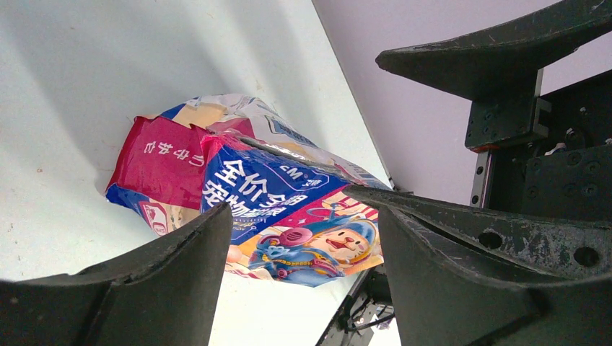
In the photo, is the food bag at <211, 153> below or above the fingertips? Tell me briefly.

In the photo, the food bag at <211, 153> is above the fingertips.

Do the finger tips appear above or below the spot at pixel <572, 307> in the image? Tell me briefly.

In the image, the finger tips are above the spot at pixel <572, 307>.

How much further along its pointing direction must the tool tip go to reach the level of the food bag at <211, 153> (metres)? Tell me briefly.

I'd say 0.074 m.

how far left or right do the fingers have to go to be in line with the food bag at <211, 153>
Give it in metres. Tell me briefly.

Just about 0.068 m left.

